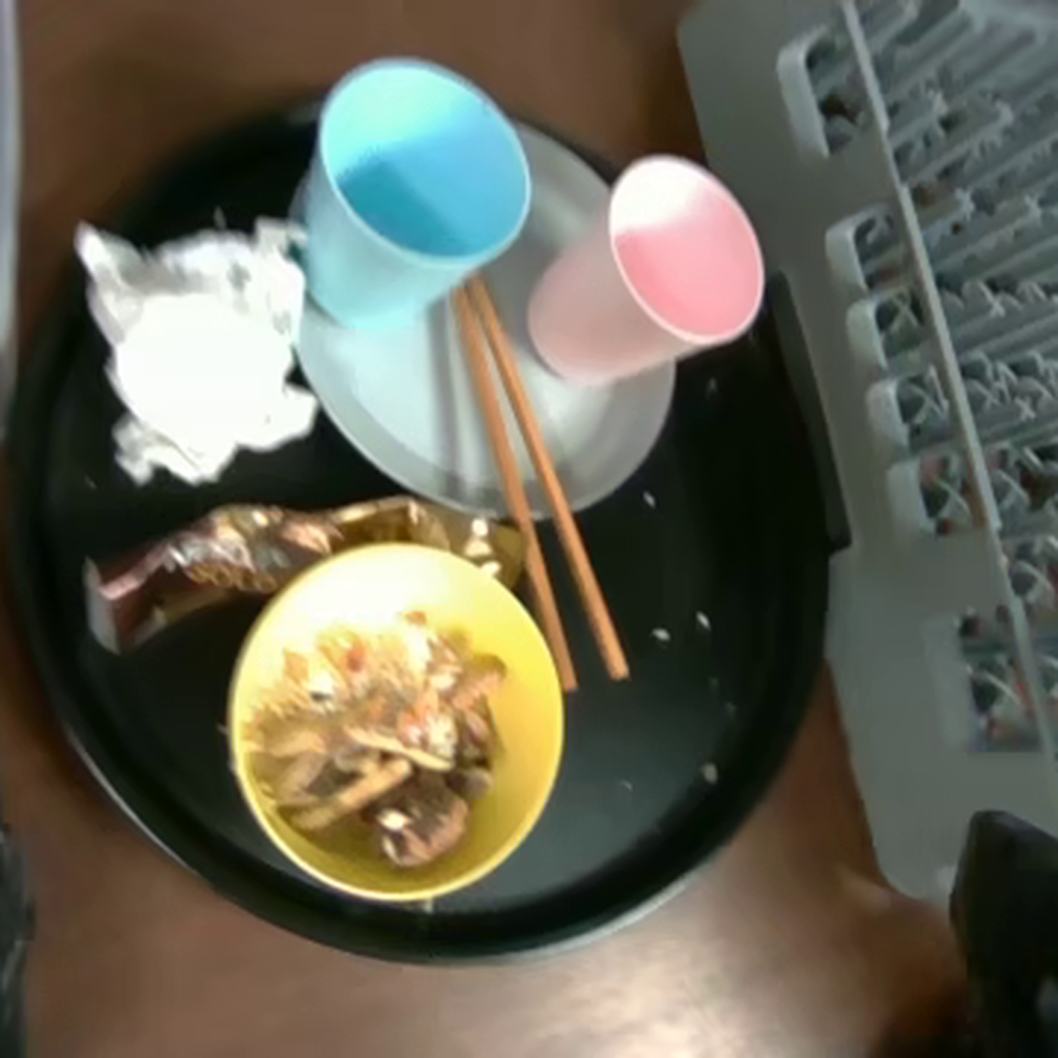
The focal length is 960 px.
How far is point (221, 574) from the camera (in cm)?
34.5
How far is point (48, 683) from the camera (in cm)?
30.6
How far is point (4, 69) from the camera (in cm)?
25.8
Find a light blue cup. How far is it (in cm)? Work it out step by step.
Position in the image: (421, 171)
Edges: (307, 193), (527, 193)
Size in pixels = 527 - 307 = 220 px
Real size ~ 8.0 cm
Depth = focal length * real size / size in pixels = 960 * 8.0 / 220 = 34.9 cm
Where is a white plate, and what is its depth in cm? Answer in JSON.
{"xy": [389, 380], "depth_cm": 40.1}
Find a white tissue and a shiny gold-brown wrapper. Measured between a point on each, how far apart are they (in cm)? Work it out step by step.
White tissue: at (192, 298), depth ~ 32.2 cm
Shiny gold-brown wrapper: at (245, 548), depth ~ 34.3 cm
Difference across the image ~ 8.6 cm
Depth difference = 34.3 - 32.2 = 2.1 cm
Total distance = sqrt(difference across the image**2 + depth difference**2) = sqrt(8.6**2 + 2.1**2) = 8.9 cm
